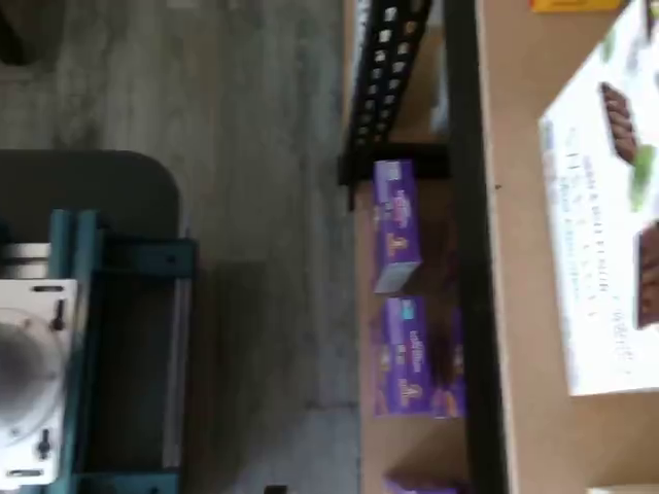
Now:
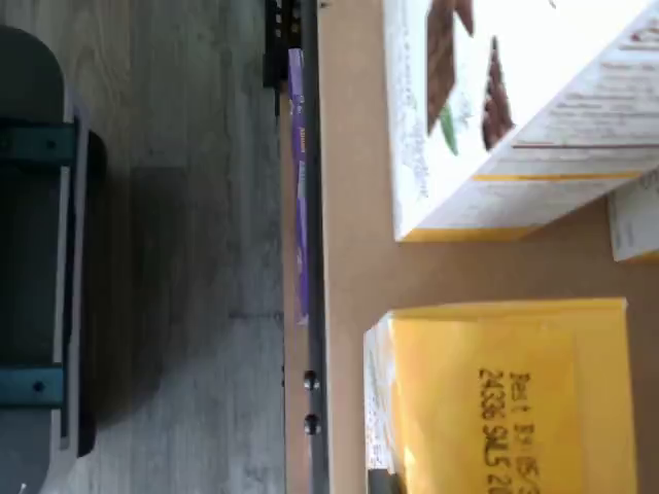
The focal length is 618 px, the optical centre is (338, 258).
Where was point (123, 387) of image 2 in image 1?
[203, 477]
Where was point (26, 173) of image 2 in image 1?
[144, 281]
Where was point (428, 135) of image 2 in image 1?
[638, 328]
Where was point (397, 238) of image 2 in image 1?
[574, 394]
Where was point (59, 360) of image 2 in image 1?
[169, 464]
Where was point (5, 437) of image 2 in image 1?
out of view
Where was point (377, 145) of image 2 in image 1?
[550, 309]
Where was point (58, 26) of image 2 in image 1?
[149, 132]
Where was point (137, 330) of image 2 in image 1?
[218, 420]
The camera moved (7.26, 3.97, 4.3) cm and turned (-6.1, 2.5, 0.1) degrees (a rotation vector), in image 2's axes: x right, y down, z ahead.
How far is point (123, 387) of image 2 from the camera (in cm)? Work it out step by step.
Same point in image 1: (203, 477)
Lens distortion: small
With the camera's turn undone = (203, 477) rotated by (6.1, -2.5, -0.1) degrees = (179, 407)
Shift in x = 179 - 123 = 56 px
Pixels from centre = 179 - 338 = -159 px
Depth = (focal length * move right - pixels from centre * move ahead) / shift = (618 * 7.26 - (-159) * 4.3) / 56 = (4486.68 - (-683.7)) / 56 = 5170.38 / 56 = 92.3 cm
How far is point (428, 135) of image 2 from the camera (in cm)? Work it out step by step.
Same point in image 1: (638, 328)
Lens distortion: small
With the camera's turn undone = (638, 328) rotated by (6.1, -2.5, -0.1) degrees = (604, 261)
Shift in x = 604 - 428 = 176 px
Pixels from centre = 604 - 338 = 266 px
Depth = (focal length * move right - pixels from centre * move ahead) / shift = (618 * 7.26 - 266 * 4.3) / 176 = (4486.68 - 1143.8) / 176 = 3342.88 / 176 = 19.0 cm
